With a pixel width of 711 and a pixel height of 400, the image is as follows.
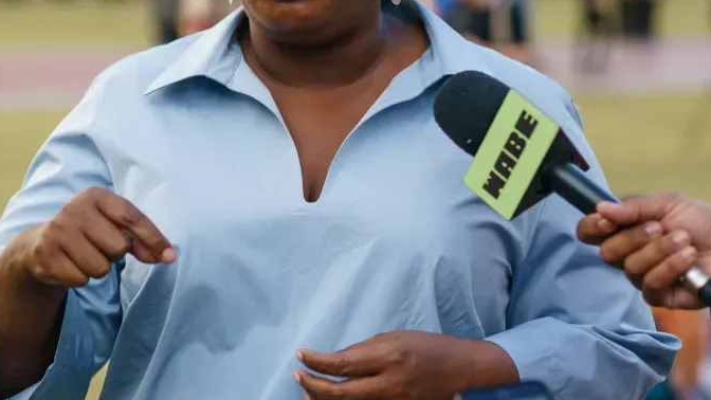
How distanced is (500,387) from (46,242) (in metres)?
0.75

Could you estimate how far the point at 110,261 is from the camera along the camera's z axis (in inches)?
79.9

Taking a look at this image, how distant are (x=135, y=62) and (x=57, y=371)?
1.77ft

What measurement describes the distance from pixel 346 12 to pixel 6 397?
0.85 metres

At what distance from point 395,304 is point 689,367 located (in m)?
3.25

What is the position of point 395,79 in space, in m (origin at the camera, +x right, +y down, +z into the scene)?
(0.07, -0.20, 2.41)

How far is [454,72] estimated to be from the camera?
2396mm

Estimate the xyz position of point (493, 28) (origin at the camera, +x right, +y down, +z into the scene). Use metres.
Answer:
(1.05, -1.30, 10.90)

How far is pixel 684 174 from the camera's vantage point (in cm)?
1197

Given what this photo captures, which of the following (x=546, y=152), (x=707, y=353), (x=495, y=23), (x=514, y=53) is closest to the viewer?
(x=546, y=152)

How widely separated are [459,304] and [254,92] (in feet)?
1.59

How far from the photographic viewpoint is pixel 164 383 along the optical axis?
230 centimetres

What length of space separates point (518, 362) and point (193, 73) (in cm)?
71

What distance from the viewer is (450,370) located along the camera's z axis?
2.22 meters

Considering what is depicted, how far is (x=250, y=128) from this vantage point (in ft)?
7.77

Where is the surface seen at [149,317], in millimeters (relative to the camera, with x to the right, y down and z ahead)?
(-333, 191, 2333)

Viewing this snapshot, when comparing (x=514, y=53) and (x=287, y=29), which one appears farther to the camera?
(x=514, y=53)

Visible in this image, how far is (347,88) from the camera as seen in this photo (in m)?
2.49

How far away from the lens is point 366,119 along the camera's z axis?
2363 millimetres

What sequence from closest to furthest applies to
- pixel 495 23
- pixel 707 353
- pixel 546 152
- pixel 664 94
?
1. pixel 546 152
2. pixel 707 353
3. pixel 495 23
4. pixel 664 94

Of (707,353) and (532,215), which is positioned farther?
(707,353)

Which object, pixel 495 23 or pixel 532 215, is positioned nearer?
pixel 532 215

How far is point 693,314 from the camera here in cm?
525
